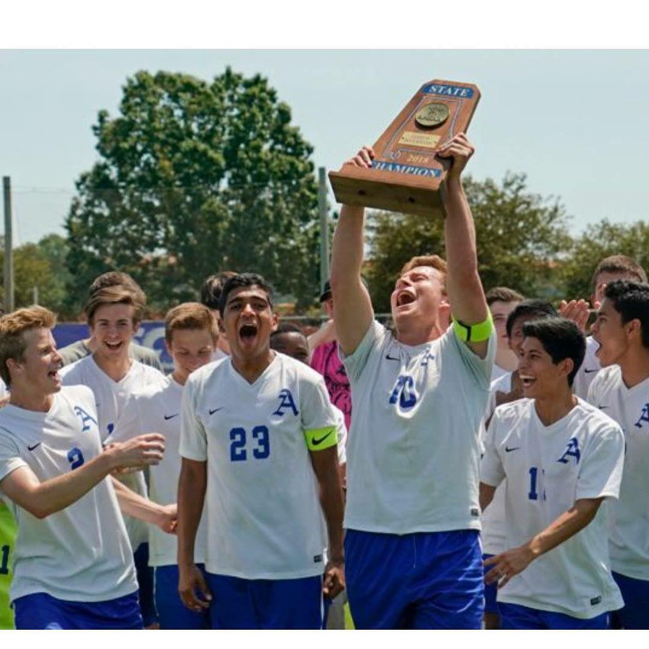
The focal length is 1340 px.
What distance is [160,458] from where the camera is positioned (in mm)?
5918

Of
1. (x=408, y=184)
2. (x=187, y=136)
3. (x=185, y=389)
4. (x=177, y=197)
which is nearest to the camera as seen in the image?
(x=408, y=184)

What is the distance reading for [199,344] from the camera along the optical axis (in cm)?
739

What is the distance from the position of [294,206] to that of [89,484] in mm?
18452

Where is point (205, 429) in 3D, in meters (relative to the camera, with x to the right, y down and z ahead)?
(-0.56, 0.49, 6.23)

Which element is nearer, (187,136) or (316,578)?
(316,578)

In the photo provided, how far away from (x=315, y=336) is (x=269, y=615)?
383 centimetres

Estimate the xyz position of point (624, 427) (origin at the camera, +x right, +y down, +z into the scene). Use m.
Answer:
(1.59, 0.54, 7.07)

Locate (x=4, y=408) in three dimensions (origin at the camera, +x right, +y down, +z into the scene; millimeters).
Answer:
(-1505, 394, 6293)

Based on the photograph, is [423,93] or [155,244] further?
[155,244]

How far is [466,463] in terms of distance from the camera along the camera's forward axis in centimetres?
576

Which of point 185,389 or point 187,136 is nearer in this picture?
point 185,389

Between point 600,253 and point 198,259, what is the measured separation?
63.3ft

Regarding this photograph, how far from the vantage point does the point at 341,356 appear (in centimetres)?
605

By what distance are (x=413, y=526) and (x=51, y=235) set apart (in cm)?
1883

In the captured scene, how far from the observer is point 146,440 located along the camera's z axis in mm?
5887

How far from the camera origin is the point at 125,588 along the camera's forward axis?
6379 mm

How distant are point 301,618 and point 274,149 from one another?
176 ft

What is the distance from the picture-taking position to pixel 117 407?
7633 millimetres

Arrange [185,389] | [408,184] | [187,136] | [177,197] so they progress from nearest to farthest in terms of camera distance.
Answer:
[408,184] < [185,389] < [177,197] < [187,136]

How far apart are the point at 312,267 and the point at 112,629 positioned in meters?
17.5

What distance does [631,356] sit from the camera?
7230mm

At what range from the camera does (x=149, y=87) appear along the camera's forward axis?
60.0 m
